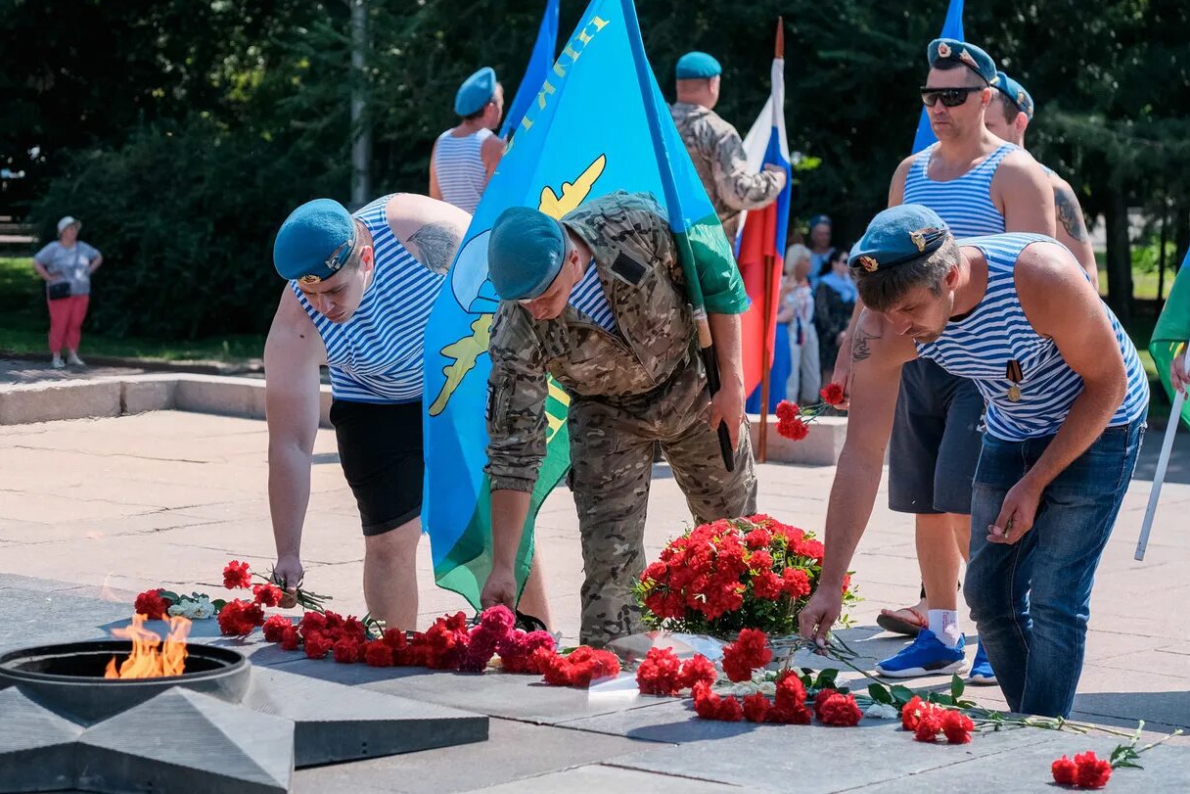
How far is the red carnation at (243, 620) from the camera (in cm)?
553.1
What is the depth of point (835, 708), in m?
4.430
